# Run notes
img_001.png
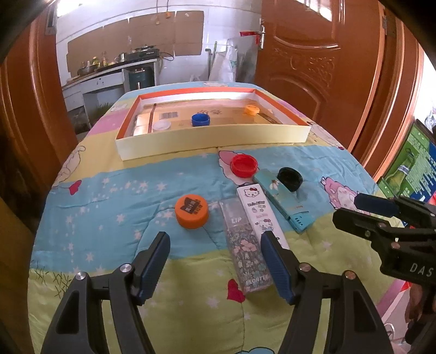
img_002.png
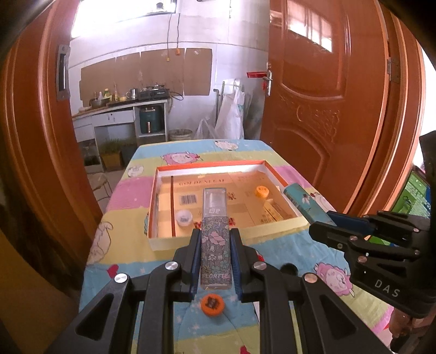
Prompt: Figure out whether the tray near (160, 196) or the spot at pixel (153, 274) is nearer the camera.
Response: the spot at pixel (153, 274)

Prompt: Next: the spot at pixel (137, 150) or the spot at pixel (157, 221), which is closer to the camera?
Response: the spot at pixel (157, 221)

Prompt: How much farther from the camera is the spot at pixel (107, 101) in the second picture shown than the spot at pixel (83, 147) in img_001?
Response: 110.7 centimeters

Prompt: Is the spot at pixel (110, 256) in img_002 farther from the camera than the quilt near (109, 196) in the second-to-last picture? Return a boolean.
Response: true

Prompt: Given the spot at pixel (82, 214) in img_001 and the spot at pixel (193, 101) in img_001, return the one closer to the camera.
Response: the spot at pixel (82, 214) in img_001

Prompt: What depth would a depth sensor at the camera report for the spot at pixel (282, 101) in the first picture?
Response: 44.7 centimeters

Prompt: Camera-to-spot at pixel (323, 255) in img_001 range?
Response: 12.4 centimeters

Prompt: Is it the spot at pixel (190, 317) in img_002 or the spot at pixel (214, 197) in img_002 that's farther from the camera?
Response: the spot at pixel (190, 317) in img_002

